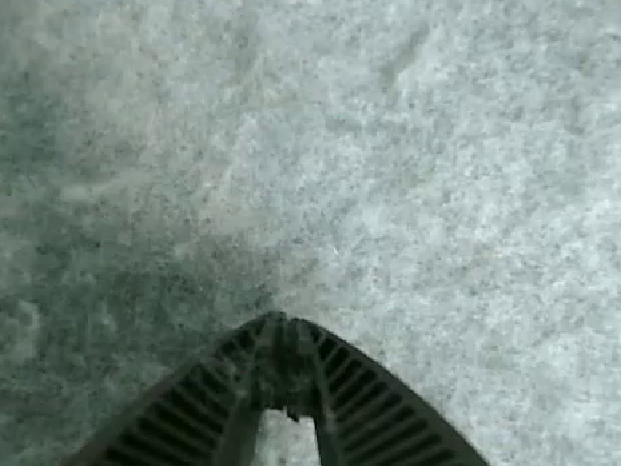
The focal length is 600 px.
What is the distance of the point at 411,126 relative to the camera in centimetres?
13.9

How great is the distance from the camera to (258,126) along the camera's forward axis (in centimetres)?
14.0

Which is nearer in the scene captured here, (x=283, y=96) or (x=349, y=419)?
(x=349, y=419)

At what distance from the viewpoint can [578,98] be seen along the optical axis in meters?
0.139

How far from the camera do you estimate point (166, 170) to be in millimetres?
139

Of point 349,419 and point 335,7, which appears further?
point 335,7

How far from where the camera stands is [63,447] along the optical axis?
0.436ft

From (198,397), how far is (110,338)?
4.2cm

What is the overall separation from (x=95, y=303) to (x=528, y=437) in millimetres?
99

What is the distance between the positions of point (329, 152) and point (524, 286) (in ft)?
0.175

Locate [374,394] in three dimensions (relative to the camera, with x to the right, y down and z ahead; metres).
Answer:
(0.011, 0.028, 0.104)

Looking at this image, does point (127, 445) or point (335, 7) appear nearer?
point (127, 445)

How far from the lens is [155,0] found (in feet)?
0.473

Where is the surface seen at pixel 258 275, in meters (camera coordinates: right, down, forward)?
(-0.012, 0.010, 0.136)

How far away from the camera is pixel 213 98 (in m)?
0.141

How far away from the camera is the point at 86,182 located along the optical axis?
13.9 cm

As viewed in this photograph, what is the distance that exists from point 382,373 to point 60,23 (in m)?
0.110

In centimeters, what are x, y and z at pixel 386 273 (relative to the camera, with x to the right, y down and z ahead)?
(1.7, 0.9, 13.6)

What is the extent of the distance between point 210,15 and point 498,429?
0.115 m

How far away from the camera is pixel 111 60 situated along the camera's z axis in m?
0.142
